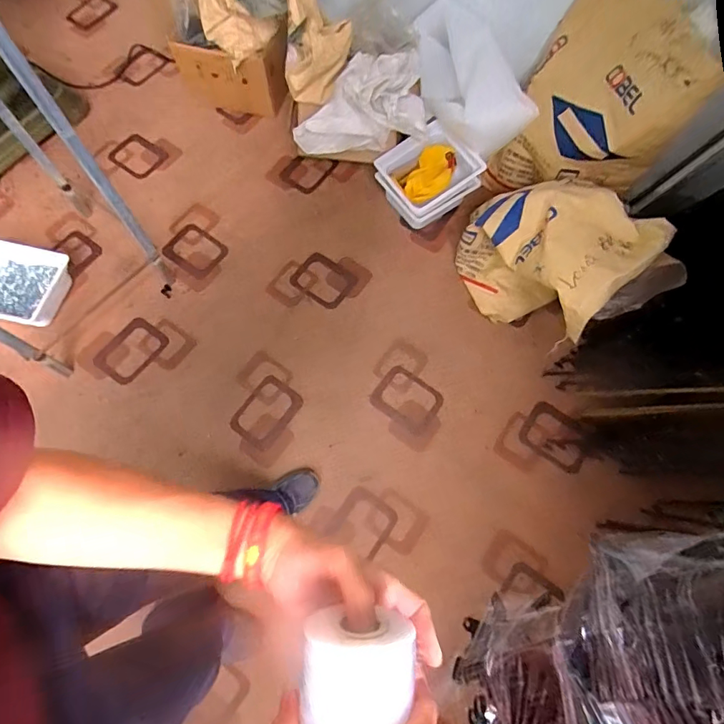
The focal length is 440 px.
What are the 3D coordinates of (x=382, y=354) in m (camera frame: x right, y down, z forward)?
(0.059, -0.022, 1.294)

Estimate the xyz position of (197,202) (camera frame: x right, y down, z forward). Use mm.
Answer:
(-543, -529, 1469)

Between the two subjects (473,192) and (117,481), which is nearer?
(117,481)

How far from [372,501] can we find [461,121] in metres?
1.095

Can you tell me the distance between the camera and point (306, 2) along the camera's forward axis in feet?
3.675

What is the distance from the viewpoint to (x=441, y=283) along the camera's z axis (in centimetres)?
137.4

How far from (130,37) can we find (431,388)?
1.764 metres

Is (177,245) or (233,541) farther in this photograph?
(177,245)

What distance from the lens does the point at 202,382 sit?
125.6cm

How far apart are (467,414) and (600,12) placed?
107.0 centimetres

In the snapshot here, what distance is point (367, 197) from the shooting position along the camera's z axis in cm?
143.8

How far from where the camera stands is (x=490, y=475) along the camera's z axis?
3.857 feet

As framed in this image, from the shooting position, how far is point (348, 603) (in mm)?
276

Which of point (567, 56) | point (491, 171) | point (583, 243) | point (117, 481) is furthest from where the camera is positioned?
point (491, 171)

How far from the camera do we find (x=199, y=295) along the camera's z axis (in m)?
1.376

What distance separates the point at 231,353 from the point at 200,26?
40.04 inches

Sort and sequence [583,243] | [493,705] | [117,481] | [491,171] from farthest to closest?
[491,171] → [583,243] → [117,481] → [493,705]

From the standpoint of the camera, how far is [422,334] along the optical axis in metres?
1.313

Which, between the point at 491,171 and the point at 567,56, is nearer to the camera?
the point at 567,56

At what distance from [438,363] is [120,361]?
3.053ft

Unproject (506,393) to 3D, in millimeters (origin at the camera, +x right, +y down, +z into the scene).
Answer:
(412, 89, 1263)

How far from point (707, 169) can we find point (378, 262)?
96.0 centimetres

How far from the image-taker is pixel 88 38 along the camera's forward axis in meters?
1.903
